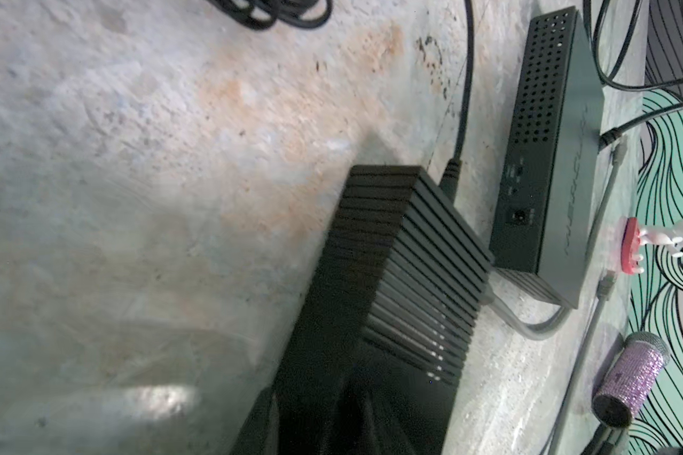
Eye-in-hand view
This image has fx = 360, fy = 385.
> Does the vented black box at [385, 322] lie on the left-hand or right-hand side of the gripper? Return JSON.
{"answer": "right"}
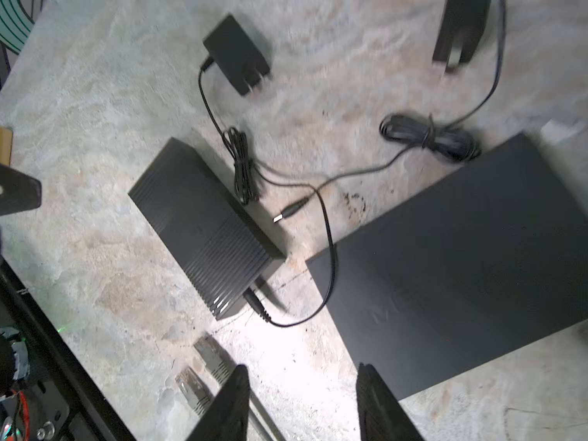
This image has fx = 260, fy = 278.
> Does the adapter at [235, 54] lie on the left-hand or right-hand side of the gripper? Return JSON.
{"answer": "left"}
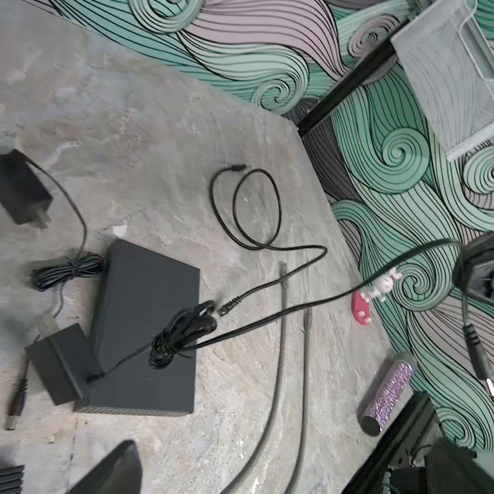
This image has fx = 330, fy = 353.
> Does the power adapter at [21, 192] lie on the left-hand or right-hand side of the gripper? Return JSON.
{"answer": "left"}
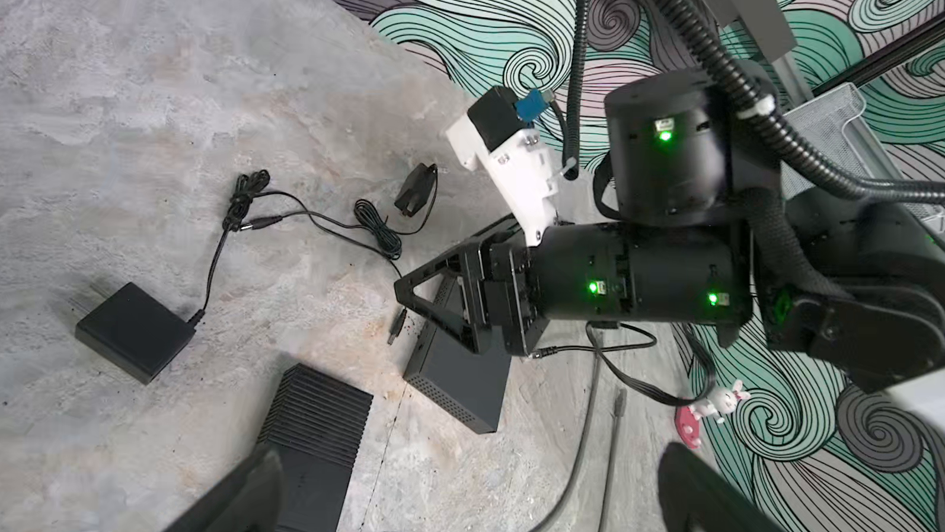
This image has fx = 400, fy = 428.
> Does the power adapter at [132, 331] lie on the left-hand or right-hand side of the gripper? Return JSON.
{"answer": "left"}
